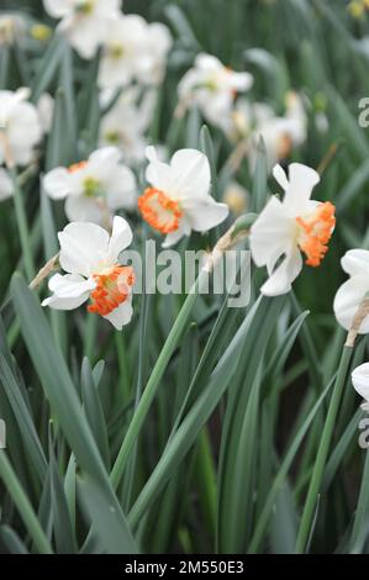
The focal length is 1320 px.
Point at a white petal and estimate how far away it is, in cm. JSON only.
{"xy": [272, 233], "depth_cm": 88.8}
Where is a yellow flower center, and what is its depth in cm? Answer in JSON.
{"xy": [316, 232], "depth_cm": 88.0}
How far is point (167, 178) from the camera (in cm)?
98.0
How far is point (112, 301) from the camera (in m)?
0.901
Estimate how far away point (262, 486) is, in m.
1.064
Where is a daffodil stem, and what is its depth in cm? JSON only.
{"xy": [169, 351], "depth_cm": 88.9}
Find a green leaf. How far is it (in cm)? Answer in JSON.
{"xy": [63, 395], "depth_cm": 86.5}
